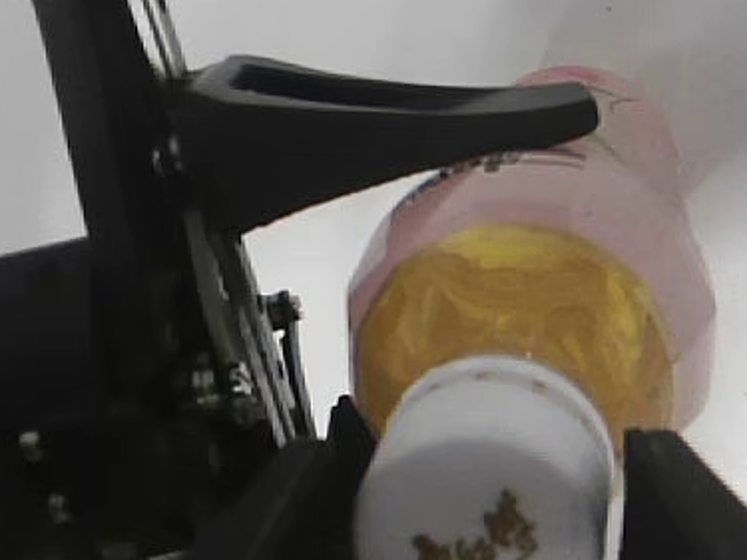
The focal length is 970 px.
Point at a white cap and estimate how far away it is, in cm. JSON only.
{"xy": [487, 491], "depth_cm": 11.3}
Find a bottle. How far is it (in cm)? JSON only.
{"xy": [530, 305], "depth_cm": 15.3}
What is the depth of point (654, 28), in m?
0.304
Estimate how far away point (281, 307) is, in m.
0.231
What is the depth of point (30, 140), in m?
0.442
